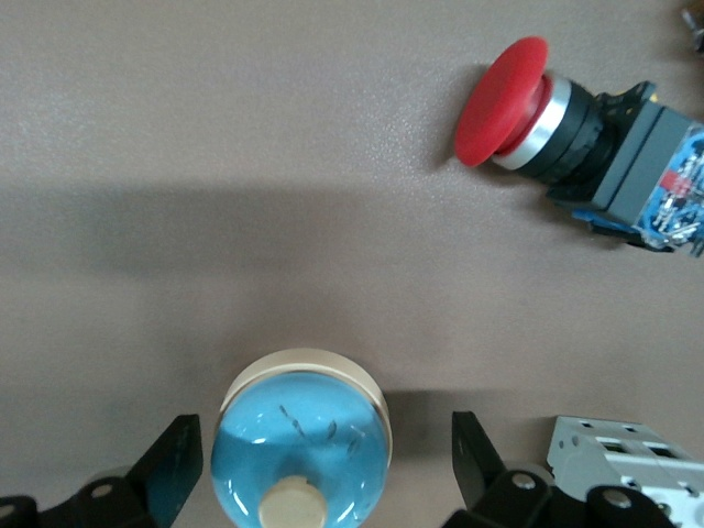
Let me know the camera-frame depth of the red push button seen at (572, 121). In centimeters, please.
Roughly 11.3 cm
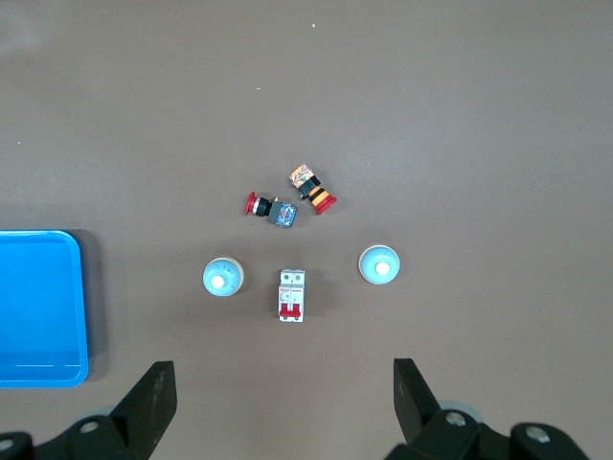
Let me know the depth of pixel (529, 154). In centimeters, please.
Roughly 57.7 cm
